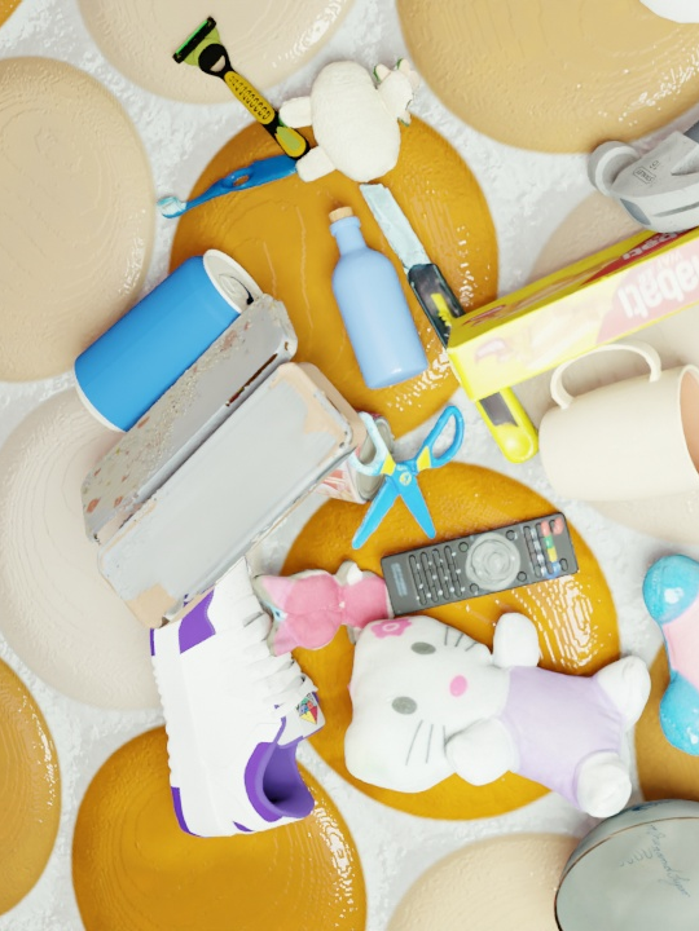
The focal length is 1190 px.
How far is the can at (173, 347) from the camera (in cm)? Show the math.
Opposite edges: (235, 260), (87, 408)
True size across the view ~ 15.9 cm
Size in pixels = sqrt((235 - 87)**2 + (408 - 260)**2) = 209 px
Depth = focal length * true size / size in pixels = 1190 * 15.9 / 209 = 90.5 cm
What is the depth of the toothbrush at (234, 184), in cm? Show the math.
Opposite edges: (158, 210), (295, 160)
True size across the view ~ 11.1 cm
Size in pixels = sqrt((295 - 158)**2 + (210 - 160)**2) = 146 px
Depth = focal length * true size / size in pixels = 1190 * 11.1 / 146 = 90.5 cm
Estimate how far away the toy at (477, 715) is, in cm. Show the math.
Opposite edges: (348, 686), (635, 723)
True size across the view ~ 20.1 cm
Size in pixels = sqrt((635 - 348)**2 + (723 - 686)**2) = 289 px
Depth = focal length * true size / size in pixels = 1190 * 20.1 / 289 = 82.8 cm
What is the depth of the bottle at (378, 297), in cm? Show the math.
Opposite edges: (339, 207), (399, 384)
True size across the view ~ 13.5 cm
Size in pixels = sqrt((399 - 339)**2 + (384 - 207)**2) = 187 px
Depth = focal length * true size / size in pixels = 1190 * 13.5 / 187 = 85.9 cm
